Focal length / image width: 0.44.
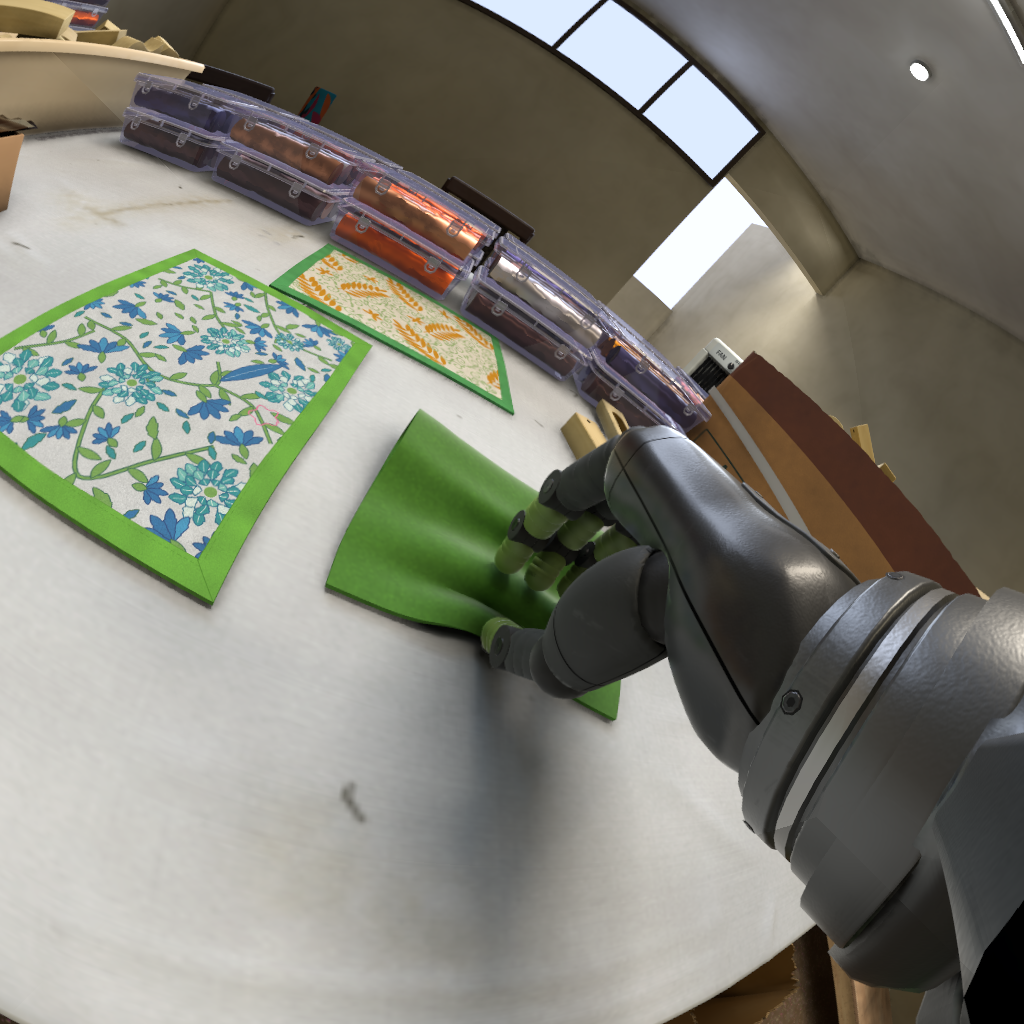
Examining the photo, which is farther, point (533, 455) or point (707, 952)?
point (533, 455)

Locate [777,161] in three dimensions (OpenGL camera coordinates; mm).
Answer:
(1970, 2601, -2216)

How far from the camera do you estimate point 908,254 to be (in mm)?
1914

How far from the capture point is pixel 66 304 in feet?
0.436

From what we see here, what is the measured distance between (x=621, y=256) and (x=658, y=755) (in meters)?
3.337

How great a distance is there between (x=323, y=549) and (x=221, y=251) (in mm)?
284

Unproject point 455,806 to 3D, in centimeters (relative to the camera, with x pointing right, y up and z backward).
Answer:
(-1.9, -10.0, -13.0)

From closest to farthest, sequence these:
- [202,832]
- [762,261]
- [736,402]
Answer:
[202,832] → [736,402] → [762,261]

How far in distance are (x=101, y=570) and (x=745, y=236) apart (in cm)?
598.0

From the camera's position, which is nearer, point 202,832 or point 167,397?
point 202,832

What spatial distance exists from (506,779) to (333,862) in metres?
0.074

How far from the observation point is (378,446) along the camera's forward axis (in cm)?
23.6

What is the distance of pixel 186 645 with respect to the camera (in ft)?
0.359

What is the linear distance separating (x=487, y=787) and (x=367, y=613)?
8.0 centimetres

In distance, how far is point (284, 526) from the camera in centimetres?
16.4

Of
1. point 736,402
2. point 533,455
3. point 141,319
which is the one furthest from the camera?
point 736,402

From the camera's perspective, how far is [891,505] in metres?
0.313

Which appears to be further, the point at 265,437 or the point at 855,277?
the point at 855,277

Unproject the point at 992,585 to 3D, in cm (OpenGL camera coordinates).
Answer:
(233.9, -35.8, -127.4)

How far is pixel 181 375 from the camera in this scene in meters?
0.169

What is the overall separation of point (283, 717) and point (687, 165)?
3.570m

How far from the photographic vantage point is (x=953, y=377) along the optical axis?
1742 mm

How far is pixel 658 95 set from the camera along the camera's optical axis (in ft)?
6.480
